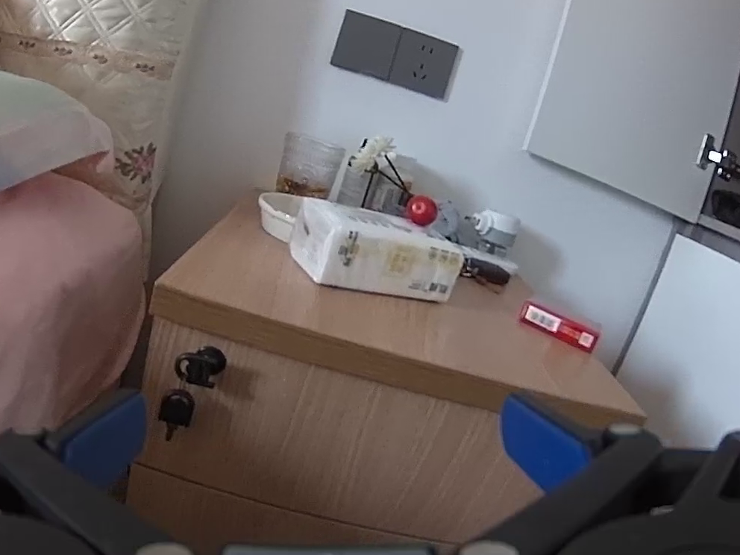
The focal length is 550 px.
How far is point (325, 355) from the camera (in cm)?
37.6
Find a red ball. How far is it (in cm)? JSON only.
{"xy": [420, 209], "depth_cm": 52.6}
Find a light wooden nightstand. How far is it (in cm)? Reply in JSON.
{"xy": [350, 415], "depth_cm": 39.9}
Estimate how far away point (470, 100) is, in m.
0.766
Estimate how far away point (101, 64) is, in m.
0.599
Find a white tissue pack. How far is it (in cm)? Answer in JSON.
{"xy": [342, 246], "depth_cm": 44.8}
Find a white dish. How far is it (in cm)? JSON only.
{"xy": [280, 209], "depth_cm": 58.9}
